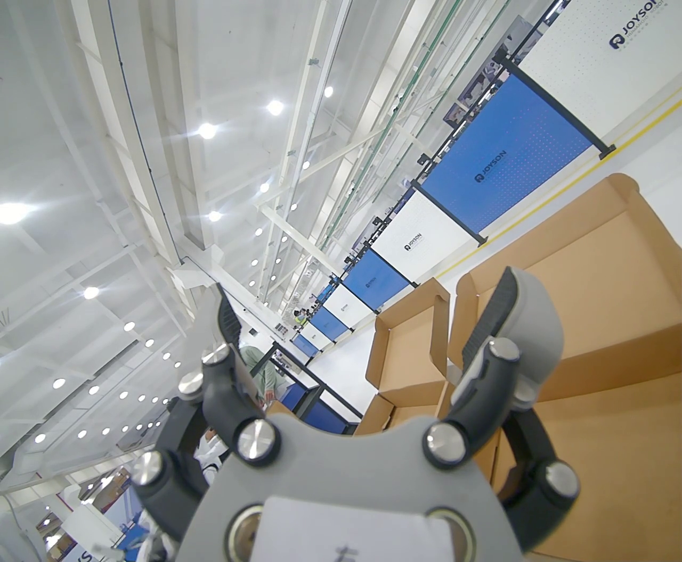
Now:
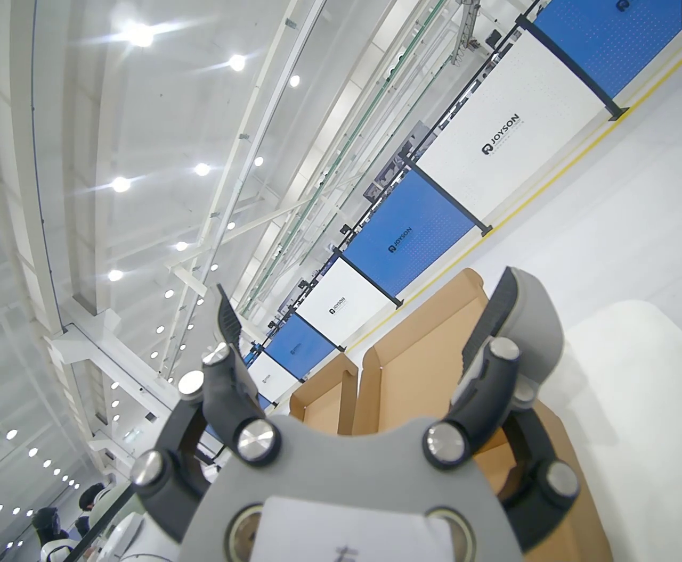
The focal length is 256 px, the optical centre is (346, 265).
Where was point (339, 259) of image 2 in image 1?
[415, 193]
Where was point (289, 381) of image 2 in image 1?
[365, 311]
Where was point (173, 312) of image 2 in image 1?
[264, 247]
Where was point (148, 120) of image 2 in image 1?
[220, 61]
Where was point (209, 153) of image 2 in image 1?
[280, 89]
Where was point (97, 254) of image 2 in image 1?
[198, 197]
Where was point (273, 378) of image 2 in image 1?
[350, 307]
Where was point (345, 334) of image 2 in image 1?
[420, 271]
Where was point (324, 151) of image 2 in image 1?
[398, 70]
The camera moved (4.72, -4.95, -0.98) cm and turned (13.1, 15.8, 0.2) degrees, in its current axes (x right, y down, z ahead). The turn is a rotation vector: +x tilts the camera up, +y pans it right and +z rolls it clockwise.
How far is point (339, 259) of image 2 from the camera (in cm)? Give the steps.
In image 1: (415, 193)
Lens distortion: small
With the camera's turn undone = (415, 193) rotated by (-13.1, -15.8, -0.2) degrees = (341, 255)
Parallax in y = 255 - 259 = -4 px, too small to triangulate
Depth by eye ~ 362.2 cm
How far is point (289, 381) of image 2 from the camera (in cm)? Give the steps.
In image 1: (365, 311)
Lens distortion: small
With the camera's turn undone = (365, 311) rotated by (-13.1, -15.8, -0.2) degrees = (292, 377)
Parallax in y = 377 - 381 = -4 px, too small to triangulate
Depth by eye ~ 491.9 cm
